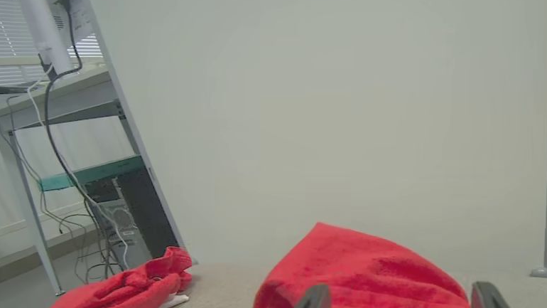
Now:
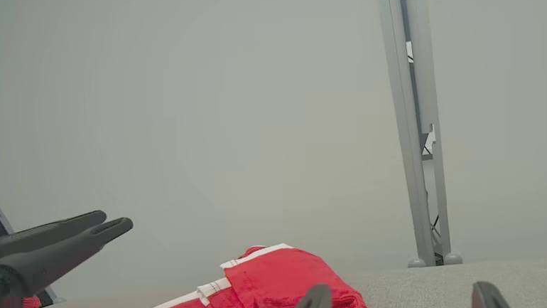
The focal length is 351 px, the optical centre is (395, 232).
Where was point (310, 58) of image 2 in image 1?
[462, 44]
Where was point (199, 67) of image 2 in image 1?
[347, 50]
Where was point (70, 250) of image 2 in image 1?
moved
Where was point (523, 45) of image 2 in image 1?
out of view
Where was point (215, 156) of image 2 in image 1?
[349, 139]
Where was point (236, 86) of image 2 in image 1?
[380, 70]
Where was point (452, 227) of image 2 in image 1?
out of view
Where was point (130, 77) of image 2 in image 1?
[281, 58]
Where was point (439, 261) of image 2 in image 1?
out of view
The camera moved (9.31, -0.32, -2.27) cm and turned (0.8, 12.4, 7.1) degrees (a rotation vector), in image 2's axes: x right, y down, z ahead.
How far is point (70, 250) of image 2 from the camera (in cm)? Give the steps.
Same point in image 1: it moved, so can't triangulate
Estimated depth ≈ 24.6 cm
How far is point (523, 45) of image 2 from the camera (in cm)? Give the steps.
Same point in image 1: out of view, so can't triangulate
Estimated depth ≈ 55.7 cm
